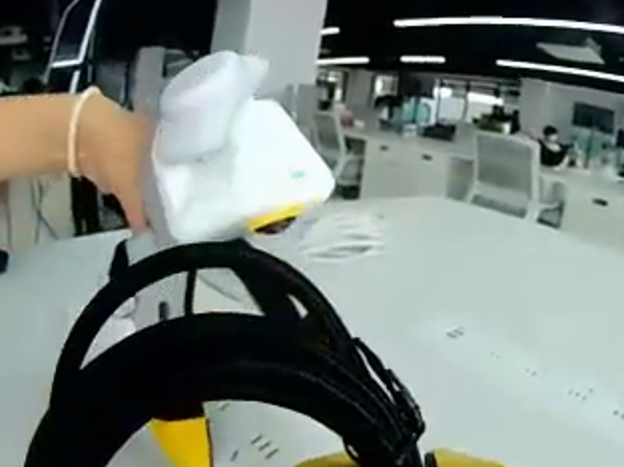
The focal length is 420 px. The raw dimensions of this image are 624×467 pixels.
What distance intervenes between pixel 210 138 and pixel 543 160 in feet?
9.189

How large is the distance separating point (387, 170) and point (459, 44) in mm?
2652

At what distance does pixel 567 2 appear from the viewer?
3.156 meters

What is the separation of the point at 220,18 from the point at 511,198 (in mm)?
3905

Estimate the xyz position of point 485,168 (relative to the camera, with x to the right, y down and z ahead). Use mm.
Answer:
(968, -385, 2232)

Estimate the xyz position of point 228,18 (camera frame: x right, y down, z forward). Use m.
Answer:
(-1.042, -2.392, 4.263)

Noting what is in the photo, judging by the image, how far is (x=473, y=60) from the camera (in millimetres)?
4448

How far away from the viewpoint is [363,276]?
0.484 metres

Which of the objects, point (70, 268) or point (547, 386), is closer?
point (547, 386)

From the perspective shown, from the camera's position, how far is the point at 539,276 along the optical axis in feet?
1.674

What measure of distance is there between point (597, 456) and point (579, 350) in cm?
14.8

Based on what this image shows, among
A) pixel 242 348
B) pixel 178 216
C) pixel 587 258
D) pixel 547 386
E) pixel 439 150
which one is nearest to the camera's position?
pixel 242 348

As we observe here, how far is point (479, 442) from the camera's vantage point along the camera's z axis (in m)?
0.226

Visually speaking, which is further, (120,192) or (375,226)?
(375,226)

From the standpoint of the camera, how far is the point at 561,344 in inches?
13.21

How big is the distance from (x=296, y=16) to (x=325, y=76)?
109.0 centimetres

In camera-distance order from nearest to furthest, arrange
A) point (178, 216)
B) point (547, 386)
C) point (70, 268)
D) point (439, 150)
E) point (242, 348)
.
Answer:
point (242, 348), point (178, 216), point (547, 386), point (70, 268), point (439, 150)

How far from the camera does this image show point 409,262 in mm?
533

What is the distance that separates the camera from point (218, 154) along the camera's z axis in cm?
15.8

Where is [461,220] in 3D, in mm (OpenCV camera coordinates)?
(285, -28, 775)

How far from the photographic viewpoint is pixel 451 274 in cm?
50.2

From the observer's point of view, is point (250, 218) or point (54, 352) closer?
point (250, 218)

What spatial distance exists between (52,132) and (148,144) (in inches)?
2.82
